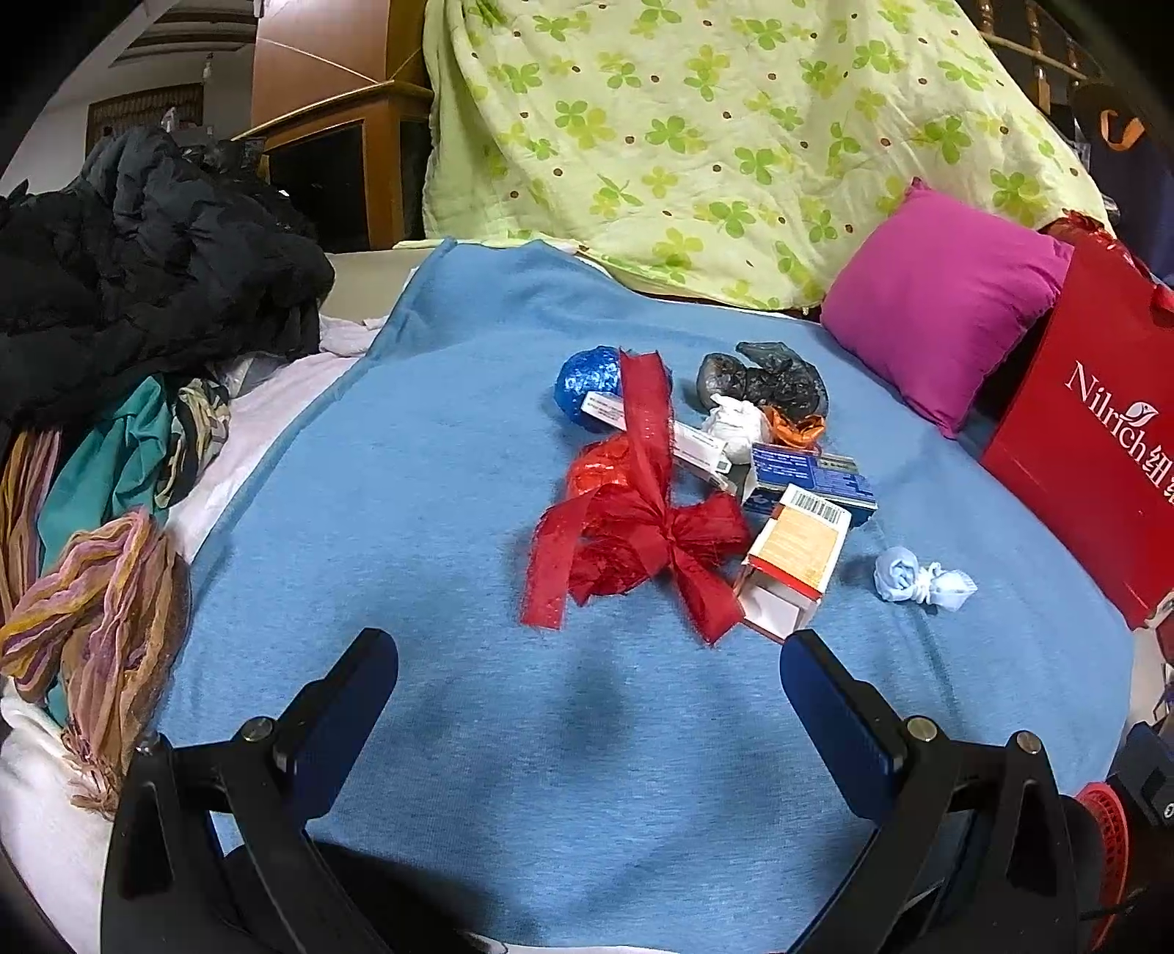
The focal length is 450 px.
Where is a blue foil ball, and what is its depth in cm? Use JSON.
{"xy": [588, 381], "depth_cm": 34.7}
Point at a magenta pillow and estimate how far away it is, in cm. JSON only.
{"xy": [940, 293], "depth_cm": 39.7}
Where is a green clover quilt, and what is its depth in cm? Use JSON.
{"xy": [698, 125], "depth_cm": 68.9}
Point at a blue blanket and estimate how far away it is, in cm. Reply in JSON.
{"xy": [412, 514], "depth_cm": 29.6}
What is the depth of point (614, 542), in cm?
24.7
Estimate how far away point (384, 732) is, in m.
0.19
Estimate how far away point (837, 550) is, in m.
0.22
